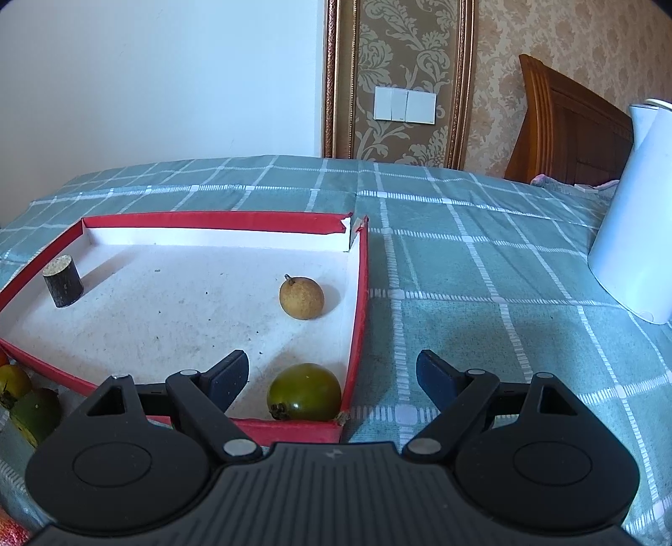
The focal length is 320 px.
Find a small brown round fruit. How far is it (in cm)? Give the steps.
Position in the image: (302, 296)
Edges: (279, 295), (323, 301)
Span in pixels = sqrt((323 - 279)^2 + (301 - 295)^2) = 44 px
Physical span: about 2.9 cm
Depth = focal length * physical span / span in pixels = 320 * 2.9 / 44 = 21.1 cm
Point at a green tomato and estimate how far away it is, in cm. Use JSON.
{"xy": [304, 391], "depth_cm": 13.1}
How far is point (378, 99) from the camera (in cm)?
68.2
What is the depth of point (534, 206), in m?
0.432
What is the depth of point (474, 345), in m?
0.197
